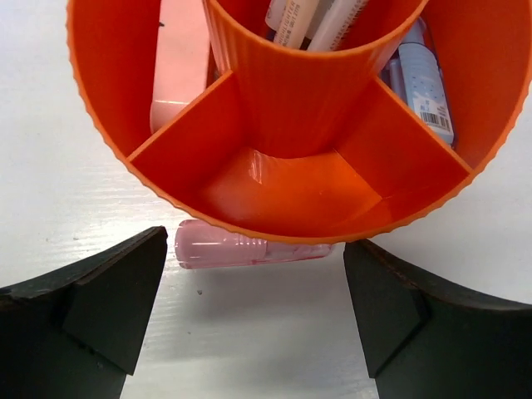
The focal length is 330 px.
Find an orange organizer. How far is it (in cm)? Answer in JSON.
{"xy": [298, 149], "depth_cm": 15.4}
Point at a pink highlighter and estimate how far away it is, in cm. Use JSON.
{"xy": [205, 245], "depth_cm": 17.5}
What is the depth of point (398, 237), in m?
0.190
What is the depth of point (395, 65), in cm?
13.5
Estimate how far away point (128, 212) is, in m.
0.189
